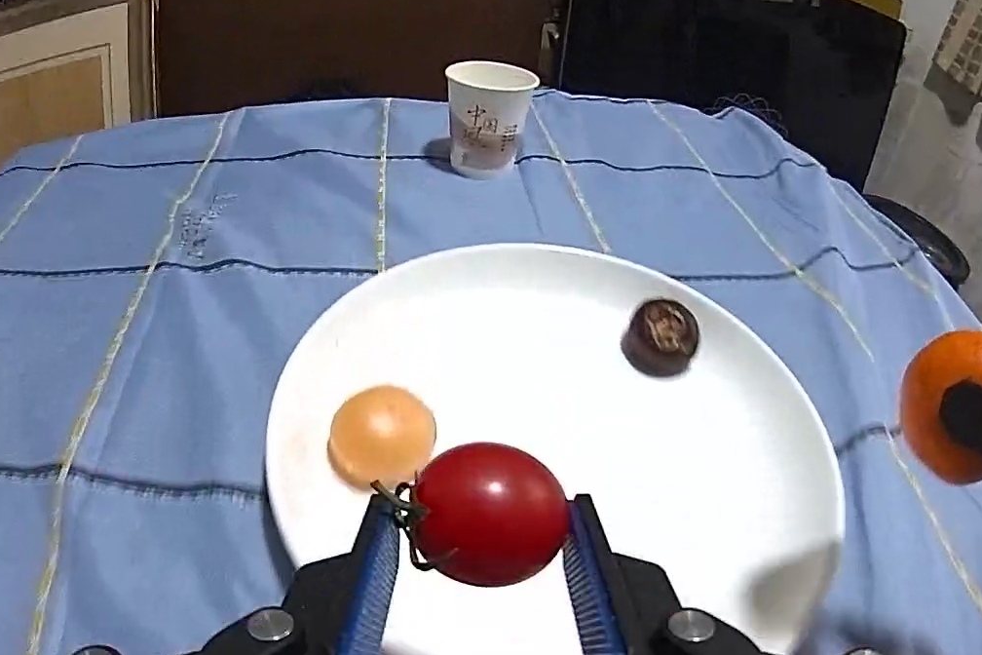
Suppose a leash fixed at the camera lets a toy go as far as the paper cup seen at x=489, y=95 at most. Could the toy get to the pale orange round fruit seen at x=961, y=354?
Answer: yes
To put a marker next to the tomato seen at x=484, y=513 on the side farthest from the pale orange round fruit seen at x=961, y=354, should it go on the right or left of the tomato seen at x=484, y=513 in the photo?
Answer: left
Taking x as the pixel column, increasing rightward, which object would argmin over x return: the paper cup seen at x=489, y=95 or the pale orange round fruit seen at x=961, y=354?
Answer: the paper cup
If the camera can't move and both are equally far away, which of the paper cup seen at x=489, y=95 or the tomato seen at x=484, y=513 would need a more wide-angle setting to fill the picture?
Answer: the paper cup
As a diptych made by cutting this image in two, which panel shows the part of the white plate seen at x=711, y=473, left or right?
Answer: right
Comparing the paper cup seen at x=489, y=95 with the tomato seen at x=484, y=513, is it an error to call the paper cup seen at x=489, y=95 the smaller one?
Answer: yes
